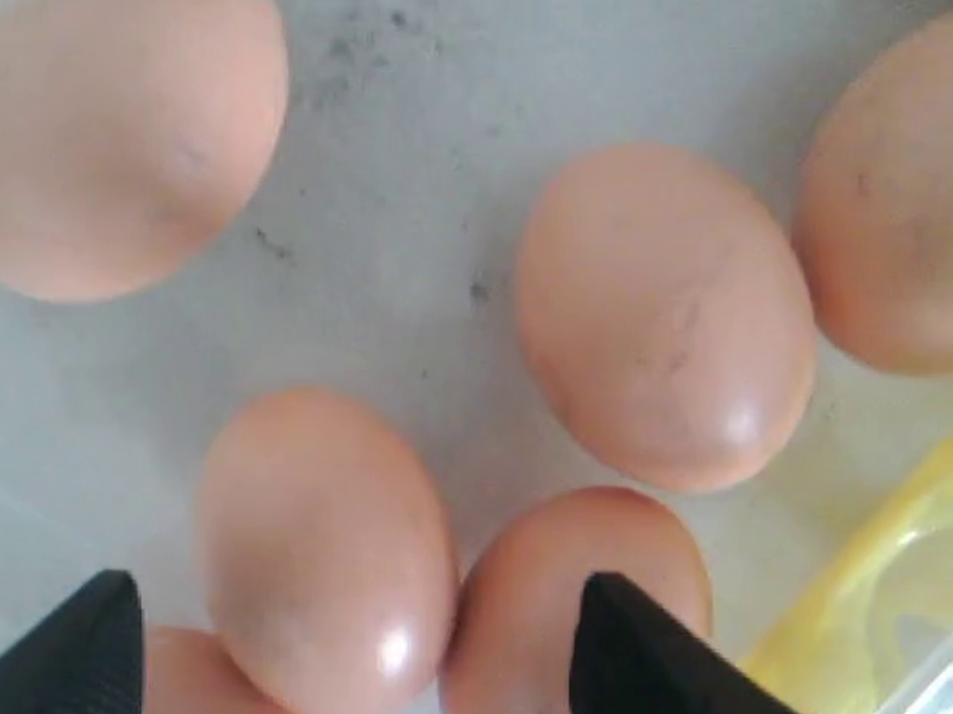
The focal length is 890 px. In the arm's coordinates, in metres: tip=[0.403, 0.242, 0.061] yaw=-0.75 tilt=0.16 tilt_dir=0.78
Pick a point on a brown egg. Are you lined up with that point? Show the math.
Brown egg: pixel (508, 665)
Spot straight below the gripper: (365, 599)
Offset right in the picture ≈ 0.022 m
Offset up in the picture ≈ -0.012 m
Picture right, in the arm's axes = (cos(yaw), sin(yaw)) = (cos(-0.75), sin(-0.75)) = (0.732, -0.682)
Picture up, in the arm's axes = (-sin(yaw), cos(yaw)) = (0.682, 0.732)
Move = offset right * picture right + offset up * picture up = 0.022 * (0.732, -0.682) + (-0.012) * (0.682, 0.732) = (0.008, -0.024) m
Goal = tip + move = (0.403, 0.242) + (0.008, -0.024) = (0.411, 0.218) m
Length of the move = sqrt(0.008^2 + (-0.024)^2) = 0.025 m
Lined up (within 0.02 m)? 0.025 >= 0.02, so no
